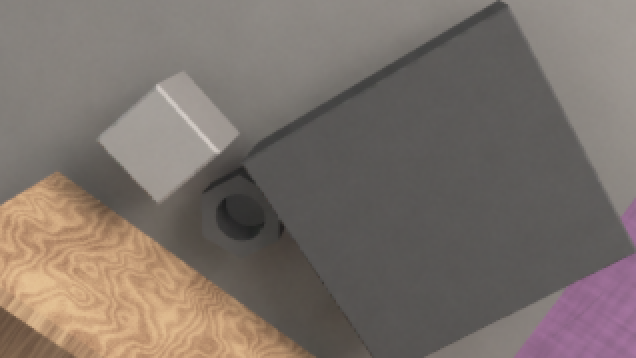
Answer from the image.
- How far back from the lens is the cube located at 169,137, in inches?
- Estimated at 8.5 in.
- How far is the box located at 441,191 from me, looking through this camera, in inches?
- Somewhere near 8.3 in.
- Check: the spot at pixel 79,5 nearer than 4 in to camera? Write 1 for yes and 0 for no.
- 0
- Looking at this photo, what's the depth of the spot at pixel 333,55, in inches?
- The camera is 9.1 in from the spot at pixel 333,55.
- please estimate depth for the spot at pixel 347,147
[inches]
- Approximately 8.3 in.
